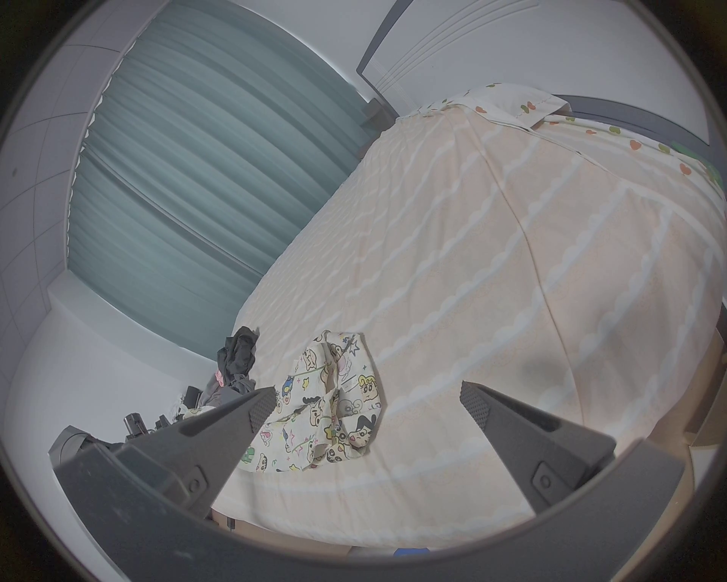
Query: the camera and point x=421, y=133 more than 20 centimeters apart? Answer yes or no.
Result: yes
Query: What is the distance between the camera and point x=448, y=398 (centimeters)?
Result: 17.9
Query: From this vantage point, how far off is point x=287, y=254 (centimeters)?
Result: 117.6
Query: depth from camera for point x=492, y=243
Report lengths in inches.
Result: 8.8
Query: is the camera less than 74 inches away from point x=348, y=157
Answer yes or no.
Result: yes
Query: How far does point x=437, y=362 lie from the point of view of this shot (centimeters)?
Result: 21.3
